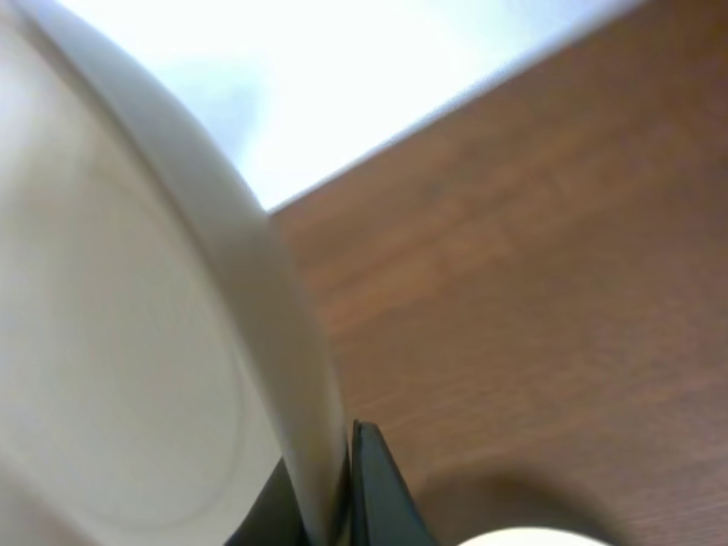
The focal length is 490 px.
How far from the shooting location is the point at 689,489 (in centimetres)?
33.6

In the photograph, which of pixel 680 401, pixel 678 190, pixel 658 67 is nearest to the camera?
pixel 680 401

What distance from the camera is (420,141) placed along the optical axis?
1.534 ft

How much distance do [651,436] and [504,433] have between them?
96 mm

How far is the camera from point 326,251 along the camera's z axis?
479mm

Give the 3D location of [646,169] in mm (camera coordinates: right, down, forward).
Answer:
(214, -79, 390)

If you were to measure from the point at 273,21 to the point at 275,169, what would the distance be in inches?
5.82

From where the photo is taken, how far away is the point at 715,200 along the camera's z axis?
369 mm

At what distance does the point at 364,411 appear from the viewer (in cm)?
42.8

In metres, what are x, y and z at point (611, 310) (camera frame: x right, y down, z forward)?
(0.181, 0.027, 0.376)

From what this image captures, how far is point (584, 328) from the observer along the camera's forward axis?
0.380 metres

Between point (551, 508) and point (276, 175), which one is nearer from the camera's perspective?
point (551, 508)

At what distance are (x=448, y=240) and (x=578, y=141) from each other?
0.130 meters

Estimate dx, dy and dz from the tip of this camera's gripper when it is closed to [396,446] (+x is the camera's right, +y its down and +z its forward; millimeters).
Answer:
(34, 109, 317)

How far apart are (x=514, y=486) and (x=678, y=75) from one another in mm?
338

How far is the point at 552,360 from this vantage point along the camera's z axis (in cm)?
38.3

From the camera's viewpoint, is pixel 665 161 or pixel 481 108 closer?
pixel 665 161

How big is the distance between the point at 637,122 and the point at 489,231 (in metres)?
0.139

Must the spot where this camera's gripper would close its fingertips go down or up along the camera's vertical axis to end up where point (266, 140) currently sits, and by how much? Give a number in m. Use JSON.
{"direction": "up", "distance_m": 0.147}

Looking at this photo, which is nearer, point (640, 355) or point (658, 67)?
point (640, 355)

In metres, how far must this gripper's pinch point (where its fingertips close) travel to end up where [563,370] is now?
0.326

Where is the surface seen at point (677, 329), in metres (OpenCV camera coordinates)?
(0.217, 0.040, 0.358)

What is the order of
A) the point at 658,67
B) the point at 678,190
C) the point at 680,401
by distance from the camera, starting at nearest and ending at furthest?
the point at 680,401
the point at 678,190
the point at 658,67

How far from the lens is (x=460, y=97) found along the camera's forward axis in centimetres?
44.9

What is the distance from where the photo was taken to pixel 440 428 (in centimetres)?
40.2

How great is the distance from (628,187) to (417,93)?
18.2 centimetres

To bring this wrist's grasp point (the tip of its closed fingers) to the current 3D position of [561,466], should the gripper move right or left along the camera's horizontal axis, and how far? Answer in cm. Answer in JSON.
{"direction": "right", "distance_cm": 14.9}
